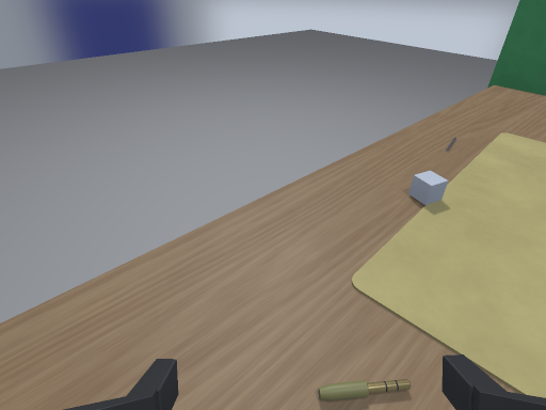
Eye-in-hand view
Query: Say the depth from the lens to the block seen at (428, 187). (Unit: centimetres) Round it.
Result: Around 40 centimetres.
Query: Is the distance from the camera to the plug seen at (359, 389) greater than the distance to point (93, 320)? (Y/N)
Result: N.
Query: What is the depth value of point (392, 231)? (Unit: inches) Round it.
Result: Around 15 inches.
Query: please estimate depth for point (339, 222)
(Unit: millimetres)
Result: Around 380 millimetres.
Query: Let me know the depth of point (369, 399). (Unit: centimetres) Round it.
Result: Around 22 centimetres.
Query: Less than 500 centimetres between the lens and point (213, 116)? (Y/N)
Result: Y.
